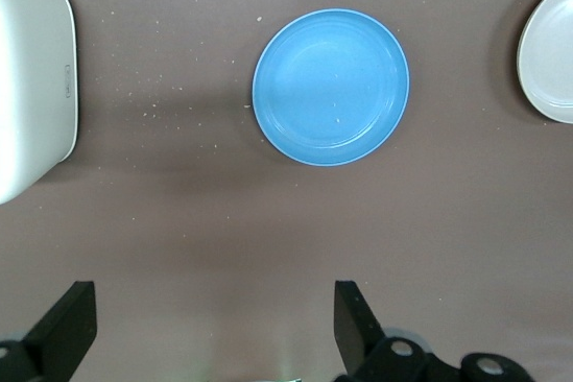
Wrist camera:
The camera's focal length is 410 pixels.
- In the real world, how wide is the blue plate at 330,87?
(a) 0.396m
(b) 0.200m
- b
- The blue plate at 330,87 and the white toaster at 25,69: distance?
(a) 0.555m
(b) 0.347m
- b
